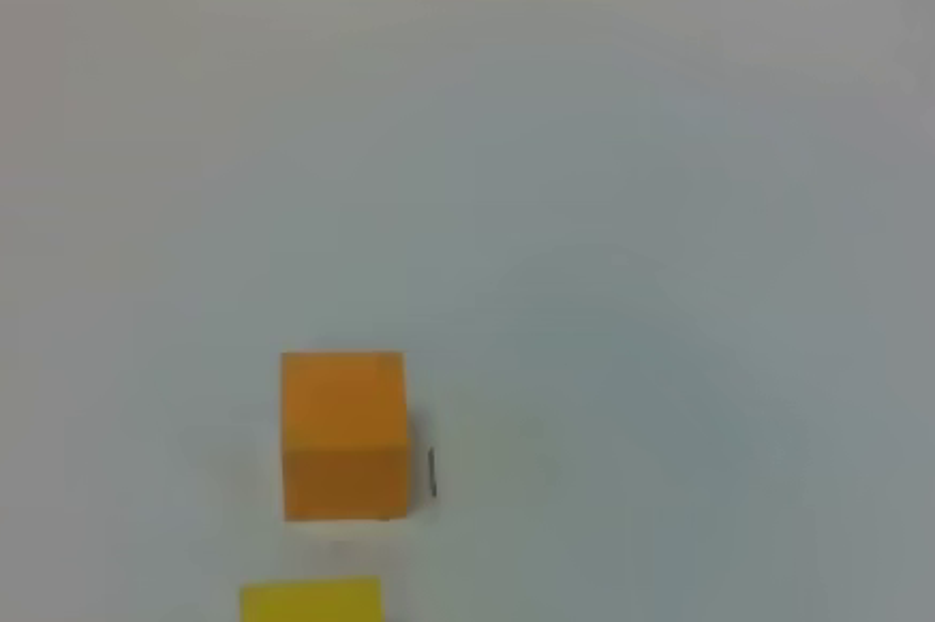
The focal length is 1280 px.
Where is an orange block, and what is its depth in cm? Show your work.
Location: (343, 407)
Opposite edges: (346, 353), (346, 518)
Apparent size = 518 - 353 = 165 px
Real size ≈ 5.3 cm
Depth = focal length · real size / apparent size = 1280 · 5.3 / 165 = 41.1 cm
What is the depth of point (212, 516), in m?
0.42
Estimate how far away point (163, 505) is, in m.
0.42
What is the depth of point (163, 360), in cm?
45.6
